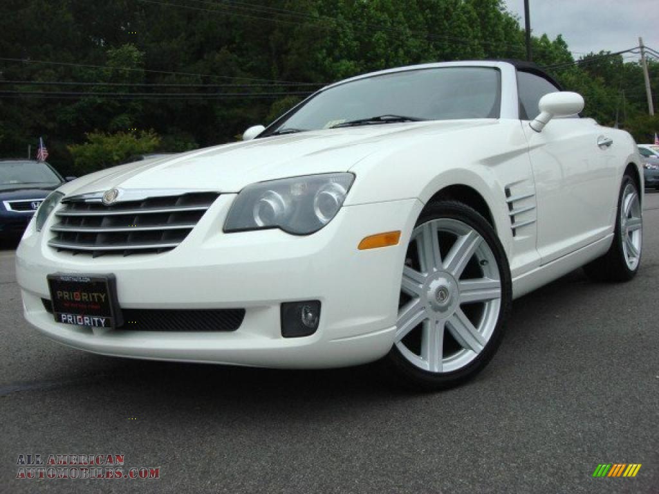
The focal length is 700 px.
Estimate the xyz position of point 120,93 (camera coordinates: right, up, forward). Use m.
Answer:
(-13.91, 10.19, 46.31)

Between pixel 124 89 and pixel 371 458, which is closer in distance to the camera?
pixel 371 458

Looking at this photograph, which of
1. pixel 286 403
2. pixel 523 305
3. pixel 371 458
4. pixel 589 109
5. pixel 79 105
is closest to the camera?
pixel 371 458

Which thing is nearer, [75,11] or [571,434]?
[571,434]

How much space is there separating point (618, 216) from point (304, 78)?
1744 inches

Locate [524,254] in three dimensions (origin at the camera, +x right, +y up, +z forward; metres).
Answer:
(0.95, -0.04, 3.39)

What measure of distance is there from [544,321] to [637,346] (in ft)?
2.12

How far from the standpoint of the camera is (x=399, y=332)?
8.57 feet

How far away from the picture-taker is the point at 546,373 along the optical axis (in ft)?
9.91

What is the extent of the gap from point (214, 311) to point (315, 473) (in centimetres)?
66

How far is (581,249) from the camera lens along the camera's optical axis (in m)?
4.02

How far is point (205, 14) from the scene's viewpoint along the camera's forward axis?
51.1 meters

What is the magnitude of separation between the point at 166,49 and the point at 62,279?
50.1 metres

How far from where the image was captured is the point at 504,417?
2.53 m

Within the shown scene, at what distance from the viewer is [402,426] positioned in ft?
8.15

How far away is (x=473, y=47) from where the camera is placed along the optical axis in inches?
1934

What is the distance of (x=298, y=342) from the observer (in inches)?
94.0

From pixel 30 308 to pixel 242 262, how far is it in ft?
3.99

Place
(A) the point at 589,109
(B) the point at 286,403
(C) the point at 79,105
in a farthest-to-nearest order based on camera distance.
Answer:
(A) the point at 589,109, (C) the point at 79,105, (B) the point at 286,403

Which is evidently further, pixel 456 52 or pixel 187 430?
pixel 456 52

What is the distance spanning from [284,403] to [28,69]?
158 ft

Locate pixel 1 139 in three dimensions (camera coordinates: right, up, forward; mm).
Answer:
(-19486, 6406, 41438)

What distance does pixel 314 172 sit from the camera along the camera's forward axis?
2508mm
